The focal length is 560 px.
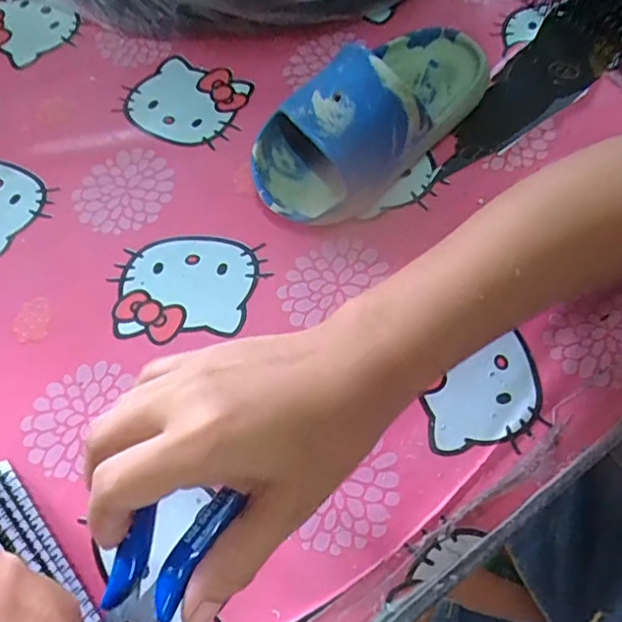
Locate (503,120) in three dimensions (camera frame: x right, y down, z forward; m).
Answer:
(0.141, -0.140, 0.409)

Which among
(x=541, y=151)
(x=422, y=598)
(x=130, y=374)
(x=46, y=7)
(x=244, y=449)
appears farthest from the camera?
(x=46, y=7)

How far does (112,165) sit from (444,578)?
12.72 inches

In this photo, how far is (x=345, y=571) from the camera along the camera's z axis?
0.900 ft

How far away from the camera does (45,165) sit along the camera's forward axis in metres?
0.384

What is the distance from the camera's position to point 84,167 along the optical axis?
381mm

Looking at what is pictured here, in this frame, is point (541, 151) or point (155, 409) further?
point (541, 151)

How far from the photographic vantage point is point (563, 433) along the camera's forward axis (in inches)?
11.46

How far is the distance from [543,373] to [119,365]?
24.0 cm

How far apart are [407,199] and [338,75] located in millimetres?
87

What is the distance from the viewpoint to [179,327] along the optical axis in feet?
1.085

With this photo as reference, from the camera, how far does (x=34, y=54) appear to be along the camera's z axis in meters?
0.426

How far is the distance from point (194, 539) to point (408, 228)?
222 millimetres

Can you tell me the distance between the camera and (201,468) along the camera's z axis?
0.623 feet

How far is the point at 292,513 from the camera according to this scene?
209 millimetres

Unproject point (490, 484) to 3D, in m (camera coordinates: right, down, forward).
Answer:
(0.092, 0.089, 0.285)

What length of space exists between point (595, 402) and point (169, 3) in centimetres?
38.7

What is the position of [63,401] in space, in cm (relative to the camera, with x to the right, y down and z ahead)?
(-14.1, 5.1, 31.7)

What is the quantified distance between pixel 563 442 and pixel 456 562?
83 millimetres

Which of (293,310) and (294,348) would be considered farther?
(293,310)

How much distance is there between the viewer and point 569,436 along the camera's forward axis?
0.952 ft

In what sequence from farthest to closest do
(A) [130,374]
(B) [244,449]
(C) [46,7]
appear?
(C) [46,7] → (A) [130,374] → (B) [244,449]

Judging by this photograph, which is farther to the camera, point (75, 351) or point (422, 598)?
point (75, 351)
